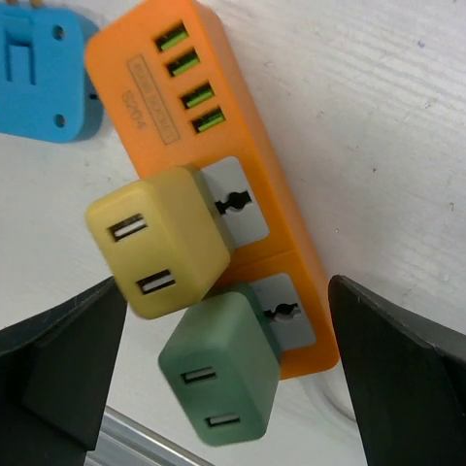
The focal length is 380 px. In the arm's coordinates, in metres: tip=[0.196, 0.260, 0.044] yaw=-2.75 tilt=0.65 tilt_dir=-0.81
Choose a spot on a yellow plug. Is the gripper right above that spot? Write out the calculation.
Yellow plug: pixel (163, 245)
Spot straight below the gripper: (227, 285)
Error right in the picture: about -0.007 m
Error up in the picture: about 0.027 m
Picture right, in the arm's axes = (cos(yaw), sin(yaw)) = (cos(-2.75), sin(-2.75)) = (-0.924, -0.382)
Picture up, in the arm's axes = (-sin(yaw), cos(yaw)) = (0.382, -0.924)
Move = error right * picture right + error up * picture up = -0.007 * (-0.924, -0.382) + 0.027 * (0.382, -0.924) = (0.017, -0.022) m
Target = tip + move = (0.196, 0.260) + (0.017, -0.022) = (0.213, 0.238) m
Length of the move = sqrt(0.017^2 + (-0.022)^2) = 0.028 m
Lined up (within 0.02 m)? 0.028 >= 0.02, so no
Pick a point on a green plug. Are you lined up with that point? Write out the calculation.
Green plug: pixel (217, 359)
Spot straight below the gripper: (227, 285)
Error right in the picture: about 0.007 m (as if seen from straight overhead; perspective puts the point's pixel left of the landing spot)
Error up in the picture: about -0.009 m
Picture right, in the arm's axes = (cos(yaw), sin(yaw)) = (cos(-2.75), sin(-2.75)) = (-0.924, -0.382)
Picture up, in the arm's axes = (-sin(yaw), cos(yaw)) = (0.382, -0.924)
Move = error right * picture right + error up * picture up = 0.007 * (-0.924, -0.382) + (-0.009) * (0.382, -0.924) = (-0.010, 0.006) m
Target = tip + move = (0.196, 0.260) + (-0.010, 0.006) = (0.186, 0.266) m
Length of the move = sqrt((-0.010)^2 + 0.006^2) = 0.012 m
Lined up (within 0.02 m)? 0.012 < 0.02, so yes
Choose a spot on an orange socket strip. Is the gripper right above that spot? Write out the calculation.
Orange socket strip: pixel (144, 75)
Spot straight below the gripper: (227, 285)
Error right in the picture: about -0.033 m
Error up in the picture: about 0.078 m
Picture right, in the arm's axes = (cos(yaw), sin(yaw)) = (cos(-2.75), sin(-2.75)) = (-0.924, -0.382)
Picture up, in the arm's axes = (-sin(yaw), cos(yaw)) = (0.382, -0.924)
Move = error right * picture right + error up * picture up = -0.033 * (-0.924, -0.382) + 0.078 * (0.382, -0.924) = (0.060, -0.059) m
Target = tip + move = (0.196, 0.260) + (0.060, -0.059) = (0.256, 0.201) m
Length of the move = sqrt(0.060^2 + (-0.059)^2) = 0.084 m
Lined up (within 0.02 m)? 0.084 >= 0.02, so no
